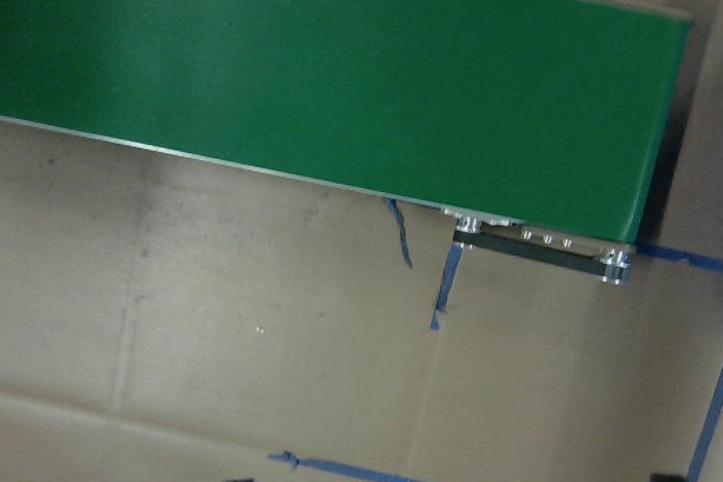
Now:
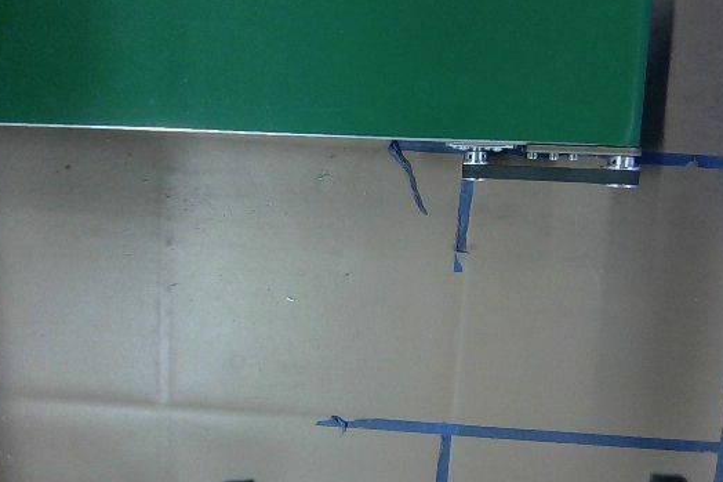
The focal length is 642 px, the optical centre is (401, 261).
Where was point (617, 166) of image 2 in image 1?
[609, 260]
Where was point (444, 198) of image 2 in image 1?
[432, 255]
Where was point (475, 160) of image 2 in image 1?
[468, 227]
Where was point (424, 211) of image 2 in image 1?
[409, 265]
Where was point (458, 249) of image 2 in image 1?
[438, 307]
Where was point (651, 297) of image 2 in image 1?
[622, 385]
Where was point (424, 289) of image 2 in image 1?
[397, 341]
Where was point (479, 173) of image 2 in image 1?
[471, 240]
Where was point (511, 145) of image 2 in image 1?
[506, 222]
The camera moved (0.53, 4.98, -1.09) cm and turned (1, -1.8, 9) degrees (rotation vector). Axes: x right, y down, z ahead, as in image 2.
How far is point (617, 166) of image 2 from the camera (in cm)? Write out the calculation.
Same point in image 1: (609, 260)
Lens distortion: small
Corrected for the turn = (609, 260) rotated by (-1, 1.8, -9) degrees = (629, 237)
Parallax in y = 237 - 166 = 71 px
Pixels from centre = 237 - 261 = -24 px
Depth = (focal length * move down - pixels from centre * move ahead) / parallax = (642 * 4.98 - (-24) * (-1.09)) / 71 = (3197.16 - 26.16) / 71 = 3171 / 71 = 44.7 cm
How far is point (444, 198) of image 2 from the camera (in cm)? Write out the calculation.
Same point in image 1: (432, 255)
Lens distortion: small
Corrected for the turn = (432, 255) rotated by (-1, 1.8, -9) degrees = (452, 260)
Parallax in y = 260 - 198 = 62 px
Pixels from centre = 260 - 261 = -1 px
Depth = (focal length * move down - pixels from centre * move ahead) / parallax = (642 * 4.98 - (-1) * (-1.09)) / 62 = (3197.16 - 1.09) / 62 = 3196.07 / 62 = 51.5 cm
